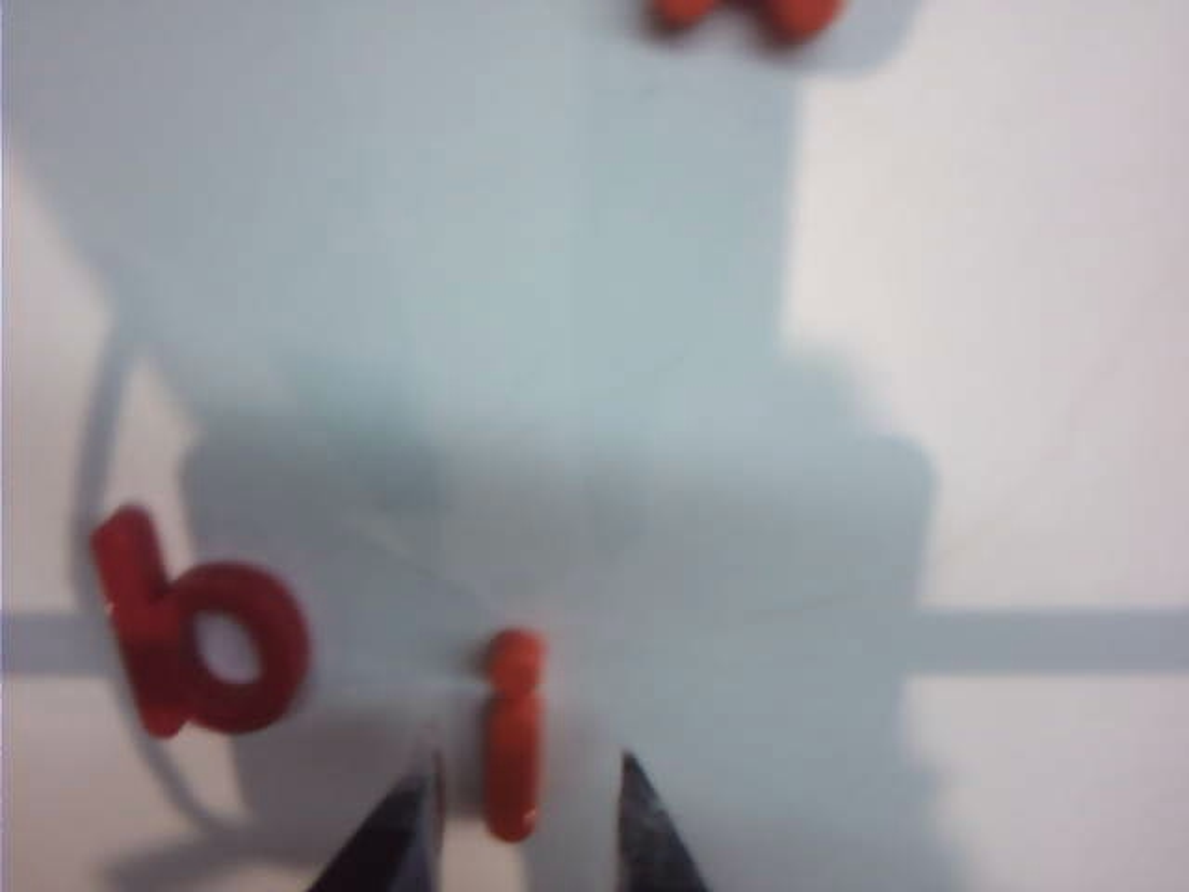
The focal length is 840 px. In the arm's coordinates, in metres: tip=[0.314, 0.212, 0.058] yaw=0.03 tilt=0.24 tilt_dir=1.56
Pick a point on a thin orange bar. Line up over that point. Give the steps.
Thin orange bar: at (515, 734)
Spot straight below the gripper: (542, 660)
Offset right in the picture: about -0.003 m
Offset up in the picture: about -0.011 m
Picture right, in the arm's axes = (cos(yaw), sin(yaw)) = (cos(0.03), sin(0.03)) = (1.000, 0.030)
Picture up, in the arm's axes = (-sin(yaw), cos(yaw)) = (-0.030, 1.000)
Move = offset right * picture right + offset up * picture up = -0.003 * (1.000, 0.030) + (-0.011) * (-0.030, 1.000) = (-0.003, -0.011) m
Goal = tip + move = (0.314, 0.212) + (-0.003, -0.011) = (0.311, 0.201) m
Length of the move = sqrt((-0.003)^2 + (-0.011)^2) = 0.011 m
Lined up before moving (within 0.02 m)? 0.011 < 0.02, so yes
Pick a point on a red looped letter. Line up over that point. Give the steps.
Red looped letter: at (195, 642)
Spot straight below the gripper: (542, 660)
Offset right in the picture: about -0.047 m
Offset up in the picture: about 0.003 m
Picture right, in the arm's axes = (cos(yaw), sin(yaw)) = (cos(0.03), sin(0.03)) = (1.000, 0.030)
Picture up, in the arm's axes = (-sin(yaw), cos(yaw)) = (-0.030, 1.000)
Move = offset right * picture right + offset up * picture up = -0.047 * (1.000, 0.030) + 0.003 * (-0.030, 1.000) = (-0.047, 0.002) m
Goal = tip + move = (0.314, 0.212) + (-0.047, 0.002) = (0.267, 0.214) m
Length of the move = sqrt((-0.047)^2 + 0.002^2) = 0.047 m
Lined up before moving (within 0.02 m)? 0.047 >= 0.02, so no
